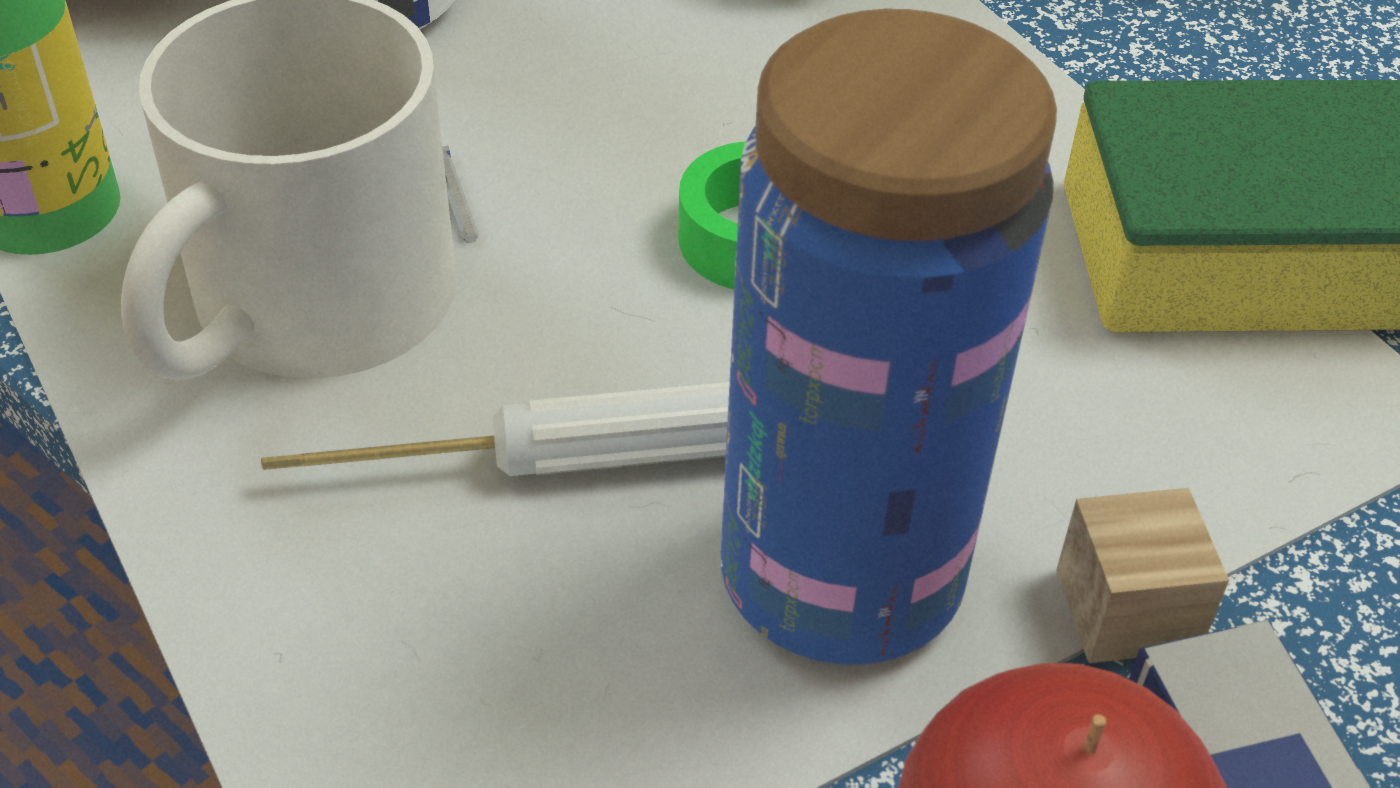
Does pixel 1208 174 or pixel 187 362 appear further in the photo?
pixel 1208 174

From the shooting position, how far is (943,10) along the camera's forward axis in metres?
0.612

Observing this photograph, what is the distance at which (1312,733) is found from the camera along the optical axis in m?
0.386

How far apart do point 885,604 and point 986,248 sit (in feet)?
0.346

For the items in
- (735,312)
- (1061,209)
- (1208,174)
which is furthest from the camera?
(1061,209)

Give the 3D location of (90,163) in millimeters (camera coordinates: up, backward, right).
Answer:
(68, -508, -179)

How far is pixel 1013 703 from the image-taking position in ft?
1.139

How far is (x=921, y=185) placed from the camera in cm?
31.1

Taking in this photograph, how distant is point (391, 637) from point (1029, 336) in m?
0.202

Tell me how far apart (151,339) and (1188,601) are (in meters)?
0.260

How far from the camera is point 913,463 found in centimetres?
36.2

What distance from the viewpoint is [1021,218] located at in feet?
1.084

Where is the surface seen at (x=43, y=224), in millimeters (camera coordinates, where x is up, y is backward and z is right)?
(50, -508, -192)

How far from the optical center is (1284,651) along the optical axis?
0.401m

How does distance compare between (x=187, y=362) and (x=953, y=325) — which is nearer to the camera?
(x=953, y=325)

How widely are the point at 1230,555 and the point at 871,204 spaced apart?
186 millimetres

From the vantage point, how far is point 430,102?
454 millimetres
